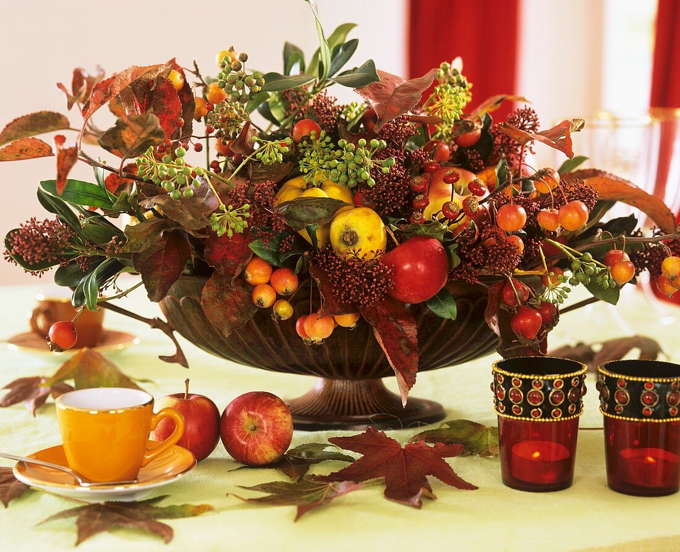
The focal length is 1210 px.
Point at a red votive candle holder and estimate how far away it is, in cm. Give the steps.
Position in the image: (538, 420)
Edge pixels: (537, 490), (538, 356)
Span in pixels = √((538 − 537)² + (490 − 356)²) = 134 px
Physical span ≈ 8.8 cm
Distance from the camera = focal length × physical span ÷ span in pixels = 1210 × 8.8 ÷ 134 = 79.5 cm
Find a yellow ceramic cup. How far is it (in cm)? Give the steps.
Position in the image: (110, 431)
Edge pixels: (59, 429), (182, 434)
Span in pixels = √((182 − 59)² + (434 − 429)²) = 123 px
Physical span ≈ 7.9 cm
Distance from the camera = focal length × physical span ÷ span in pixels = 1210 × 7.9 ÷ 123 = 77.7 cm
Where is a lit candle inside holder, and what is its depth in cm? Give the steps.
Position in the image: (539, 462)
Edge pixels: (510, 459), (572, 464)
Span in pixels = √((572 − 510)² + (464 − 459)²) = 62 px
Physical span ≈ 4.2 cm
Distance from the camera = focal length × physical span ÷ span in pixels = 1210 × 4.2 ÷ 62 = 82.0 cm
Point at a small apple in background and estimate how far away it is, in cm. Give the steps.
Position in the image: (193, 422)
Edge pixels: (168, 395), (214, 449)
Span in pixels = √((214 − 168)² + (449 − 395)²) = 71 px
Physical span ≈ 5.1 cm
Distance from the camera = focal length × physical span ÷ span in pixels = 1210 × 5.1 ÷ 71 = 86.9 cm
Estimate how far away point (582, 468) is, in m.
0.858
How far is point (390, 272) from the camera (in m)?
0.831
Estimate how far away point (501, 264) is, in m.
0.837
